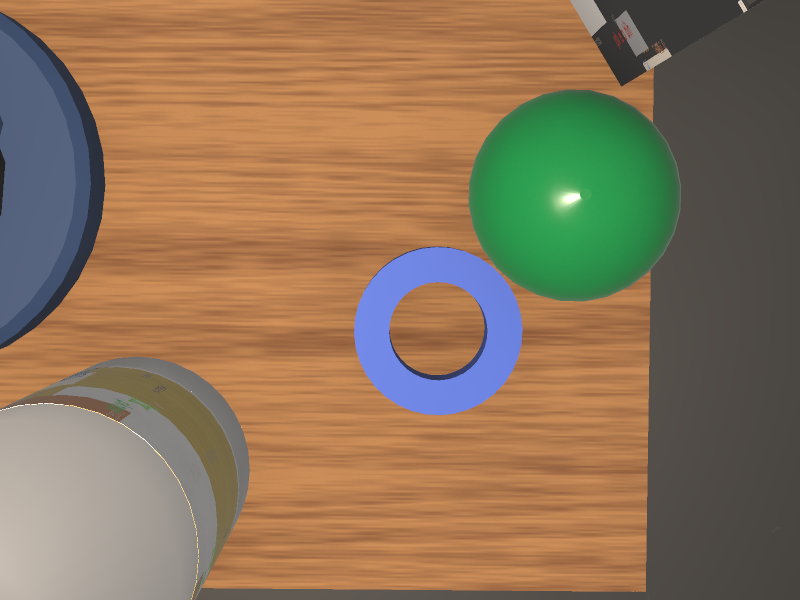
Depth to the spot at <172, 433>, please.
18.2 in
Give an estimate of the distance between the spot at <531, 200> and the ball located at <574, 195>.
0.5 in
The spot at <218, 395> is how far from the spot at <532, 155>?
5.4 in
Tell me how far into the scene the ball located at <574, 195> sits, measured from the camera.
20.0 in
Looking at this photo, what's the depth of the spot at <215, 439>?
20.2 in
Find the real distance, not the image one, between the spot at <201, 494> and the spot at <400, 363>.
4.8 in
